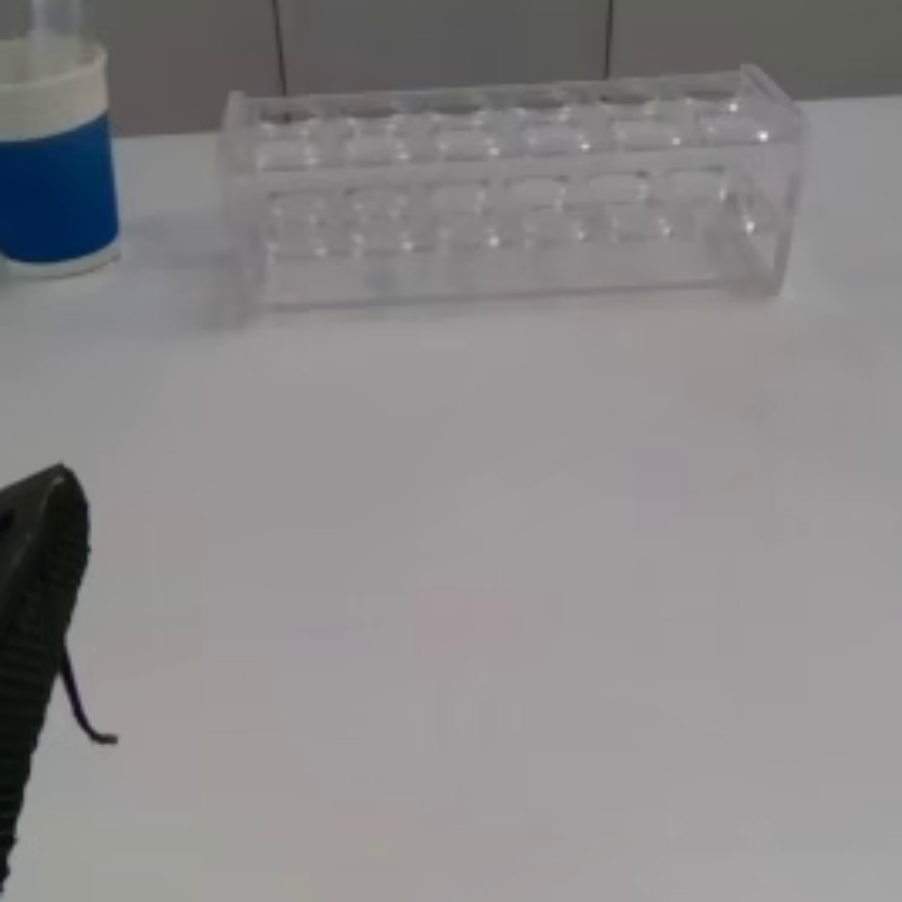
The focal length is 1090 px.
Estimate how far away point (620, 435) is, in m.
0.40
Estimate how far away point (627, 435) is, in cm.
39.6
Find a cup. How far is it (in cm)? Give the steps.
Pixel: (25, 112)
Edges: (11, 37), (38, 275)
Span in pixels = √((38 − 11)² + (275 − 37)²) = 240 px
True span ≈ 10.3 cm
Depth = focal length × true span ÷ span in pixels = 1090 × 10.3 ÷ 240 = 46.8 cm
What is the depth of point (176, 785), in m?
0.28
